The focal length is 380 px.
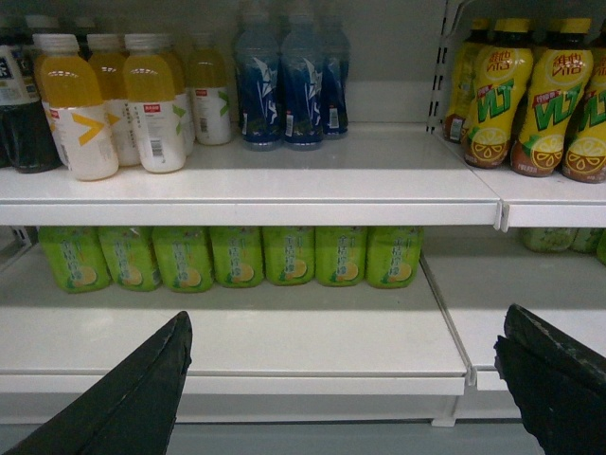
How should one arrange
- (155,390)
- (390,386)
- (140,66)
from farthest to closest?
(390,386)
(140,66)
(155,390)

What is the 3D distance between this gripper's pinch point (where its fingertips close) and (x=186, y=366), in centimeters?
4.2

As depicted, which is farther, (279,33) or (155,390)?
(279,33)

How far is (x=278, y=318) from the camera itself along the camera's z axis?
668mm

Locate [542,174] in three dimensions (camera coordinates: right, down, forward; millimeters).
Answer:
(341, -87, 552)

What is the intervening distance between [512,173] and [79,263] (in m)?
0.750

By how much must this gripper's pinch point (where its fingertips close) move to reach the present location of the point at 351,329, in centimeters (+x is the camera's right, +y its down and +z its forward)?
(6.4, 14.0, 55.0)

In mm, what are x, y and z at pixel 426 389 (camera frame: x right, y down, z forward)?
(182, 240, 585)

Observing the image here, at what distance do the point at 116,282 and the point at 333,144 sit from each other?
487 mm

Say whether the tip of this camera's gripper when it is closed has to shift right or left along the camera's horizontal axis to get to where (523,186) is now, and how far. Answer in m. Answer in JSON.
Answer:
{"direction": "right", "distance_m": 0.289}

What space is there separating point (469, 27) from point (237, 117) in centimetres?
45.3

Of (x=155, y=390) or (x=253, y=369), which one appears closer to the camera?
(x=155, y=390)

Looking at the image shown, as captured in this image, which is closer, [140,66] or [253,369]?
[140,66]

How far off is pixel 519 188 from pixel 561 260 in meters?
0.412

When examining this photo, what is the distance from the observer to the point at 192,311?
68.1cm

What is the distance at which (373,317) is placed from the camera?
67.6 centimetres

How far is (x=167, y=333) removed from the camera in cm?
8.8

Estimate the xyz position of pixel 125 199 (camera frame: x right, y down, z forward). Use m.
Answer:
(-0.235, -0.045, 0.484)

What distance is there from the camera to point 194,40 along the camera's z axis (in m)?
0.625

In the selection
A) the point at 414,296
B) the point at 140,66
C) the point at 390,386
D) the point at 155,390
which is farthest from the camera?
the point at 414,296

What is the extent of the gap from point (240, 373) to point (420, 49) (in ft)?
2.147

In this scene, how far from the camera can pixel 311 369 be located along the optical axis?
0.585m

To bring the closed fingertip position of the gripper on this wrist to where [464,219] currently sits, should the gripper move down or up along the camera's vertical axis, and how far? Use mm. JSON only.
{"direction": "up", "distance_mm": 42}

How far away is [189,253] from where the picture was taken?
0.675m

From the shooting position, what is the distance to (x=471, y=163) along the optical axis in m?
0.595

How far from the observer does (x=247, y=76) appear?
23.77 inches

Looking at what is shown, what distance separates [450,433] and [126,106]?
75.3 cm
